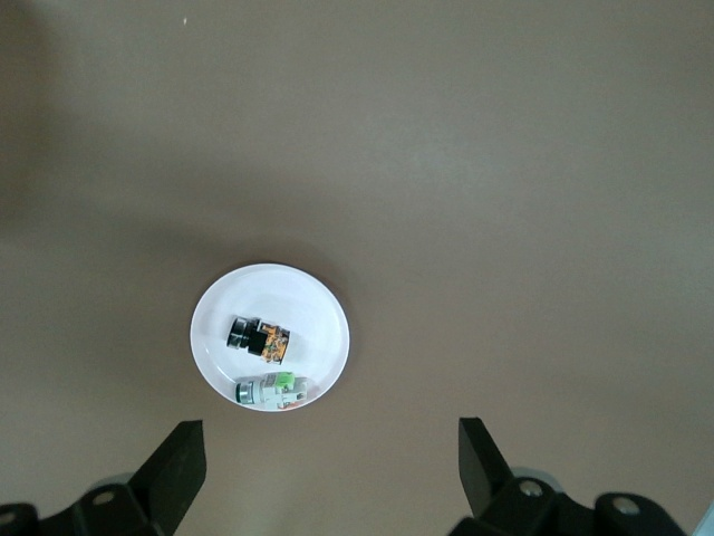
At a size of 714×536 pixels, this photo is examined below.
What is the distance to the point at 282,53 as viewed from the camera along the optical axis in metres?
0.44

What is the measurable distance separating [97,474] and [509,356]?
0.55 metres

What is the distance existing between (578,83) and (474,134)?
4.84 inches

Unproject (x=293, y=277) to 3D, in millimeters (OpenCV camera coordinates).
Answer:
(-75, 9, 495)

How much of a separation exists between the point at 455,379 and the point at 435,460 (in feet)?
0.39

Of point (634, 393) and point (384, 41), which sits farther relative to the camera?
point (634, 393)

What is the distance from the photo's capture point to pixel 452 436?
0.56 m

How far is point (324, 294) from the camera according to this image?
1.638ft

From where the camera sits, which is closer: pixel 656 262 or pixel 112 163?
pixel 112 163

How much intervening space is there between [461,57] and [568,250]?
25.1 centimetres

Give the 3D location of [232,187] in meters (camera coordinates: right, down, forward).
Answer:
(-0.140, -0.091, 0.475)

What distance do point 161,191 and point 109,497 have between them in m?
0.43

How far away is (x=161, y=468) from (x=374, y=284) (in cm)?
39.9

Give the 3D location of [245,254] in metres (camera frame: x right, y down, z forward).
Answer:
(-0.130, -0.018, 0.494)

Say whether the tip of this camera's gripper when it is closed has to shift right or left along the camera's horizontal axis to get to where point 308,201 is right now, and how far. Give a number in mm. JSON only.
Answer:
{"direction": "left", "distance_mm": 46}

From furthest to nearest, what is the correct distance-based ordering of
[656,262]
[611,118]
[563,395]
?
1. [563,395]
2. [656,262]
3. [611,118]

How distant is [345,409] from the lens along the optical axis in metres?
0.55

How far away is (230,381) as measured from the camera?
0.52m

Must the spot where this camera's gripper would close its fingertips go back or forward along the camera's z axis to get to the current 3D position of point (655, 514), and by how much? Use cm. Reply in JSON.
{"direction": "back", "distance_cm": 7.1}

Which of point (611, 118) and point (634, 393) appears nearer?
point (611, 118)

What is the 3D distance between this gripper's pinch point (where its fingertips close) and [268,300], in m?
0.35

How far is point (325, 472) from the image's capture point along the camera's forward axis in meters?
0.57

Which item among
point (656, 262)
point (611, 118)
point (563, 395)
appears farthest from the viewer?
point (563, 395)

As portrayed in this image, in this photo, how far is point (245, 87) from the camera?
45.1 cm

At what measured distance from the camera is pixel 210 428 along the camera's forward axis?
0.55 meters

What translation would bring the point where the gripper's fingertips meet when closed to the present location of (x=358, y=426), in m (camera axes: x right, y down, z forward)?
(0.010, 0.141, 0.389)

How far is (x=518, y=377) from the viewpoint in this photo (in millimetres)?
545
